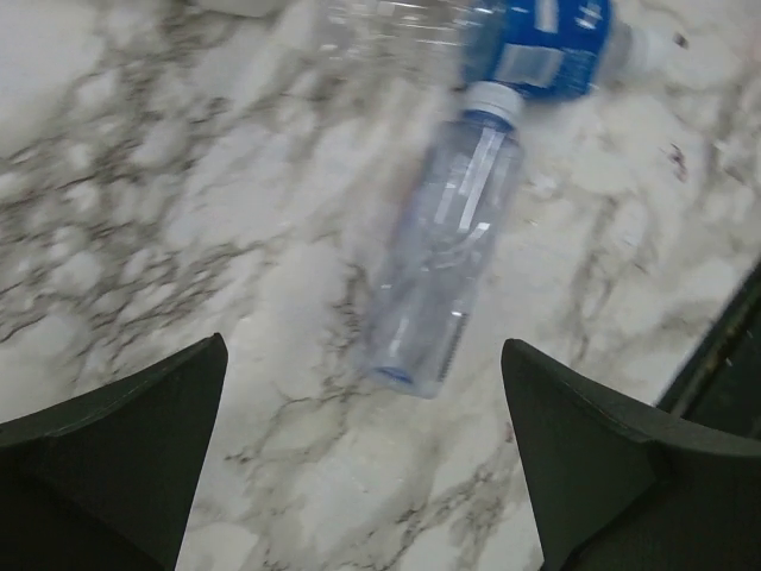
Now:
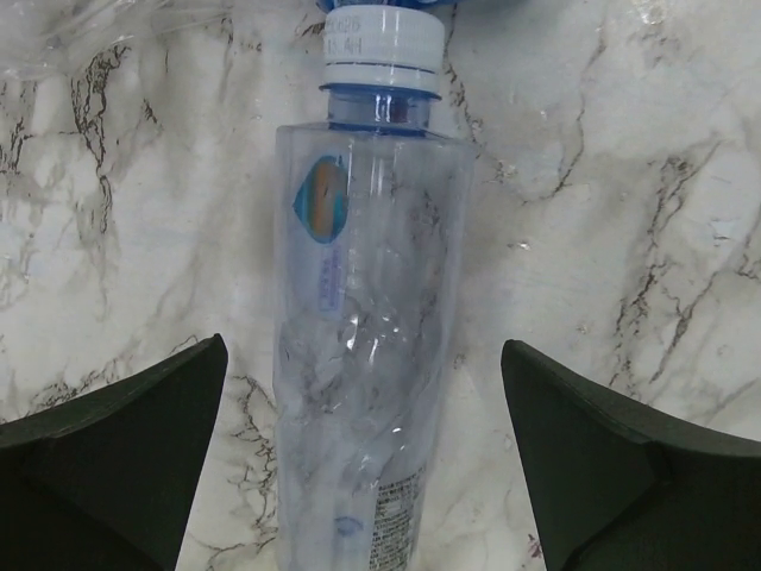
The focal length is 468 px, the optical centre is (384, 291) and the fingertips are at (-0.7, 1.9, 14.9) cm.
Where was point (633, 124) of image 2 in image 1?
[592, 175]
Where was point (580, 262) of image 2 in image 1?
[560, 239]
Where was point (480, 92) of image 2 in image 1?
[527, 141]
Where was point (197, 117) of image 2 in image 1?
[382, 112]
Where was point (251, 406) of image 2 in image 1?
[354, 288]
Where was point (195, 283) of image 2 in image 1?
[349, 199]
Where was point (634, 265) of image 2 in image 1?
[586, 248]
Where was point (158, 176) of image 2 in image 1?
[349, 135]
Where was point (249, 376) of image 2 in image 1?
[359, 266]
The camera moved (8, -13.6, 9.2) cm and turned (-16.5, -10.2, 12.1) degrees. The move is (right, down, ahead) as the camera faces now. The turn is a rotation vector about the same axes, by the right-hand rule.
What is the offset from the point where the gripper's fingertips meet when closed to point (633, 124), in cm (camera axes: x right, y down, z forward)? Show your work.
Match in image 1: (592, 175)
Lens distortion: small
Without the rotation = (592, 175) rotated by (16.5, 10.2, -12.1) degrees = (689, -72)
Parallax in y = -72 - 124 = -196 px
Pixels from centre = -72 - 291 = -363 px
Depth = (focal length × move down - pixels from centre × move ahead) / parallax = (468 × (-13.6) - (-363) × 9.2) / (-196) = (-6364.8 - (-3339.6)) / (-196) = -3025.2 / (-196) = 15.4 cm
Right of the camera = (x - centre x) × depth / focal length = (633 - 384) × 15.4 / 468 = 8.2 cm
Down from the camera = (y - centre y) × depth / focal length = (124 - 291) × 15.4 / 468 = -5.5 cm
Offset = (right, down, depth) - fingertips = (8.2, -5.5, 15.4) - (-0.7, 1.9, 14.9) = (8.9, -7.4, 0.5) cm
Would the fingertips close on that exact spot? no
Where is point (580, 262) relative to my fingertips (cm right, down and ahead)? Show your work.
Match in image 1: (560, 239)
Lens distortion: small
Without the rotation = (560, 239) rotated by (16.5, 10.2, -12.1) degrees = (652, 28)
Parallax in y = 28 - 262 = -234 px
Pixels from centre = 28 - 291 = -263 px
Depth = (focal length × move down - pixels from centre × move ahead) / parallax = (468 × (-13.6) - (-263) × 9.2) / (-234) = (-6364.8 - (-2419.6)) / (-234) = -3945.2 / (-234) = 16.9 cm
Right of the camera = (x - centre x) × depth / focal length = (580 - 384) × 16.9 / 468 = 7.1 cm
Down from the camera = (y - centre y) × depth / focal length = (262 - 291) × 16.9 / 468 = -1.0 cm
Offset = (right, down, depth) - fingertips = (7.1, -1.0, 16.9) - (-0.7, 1.9, 14.9) = (7.8, -2.9, 2.0) cm
Would the fingertips close on that exact spot? no
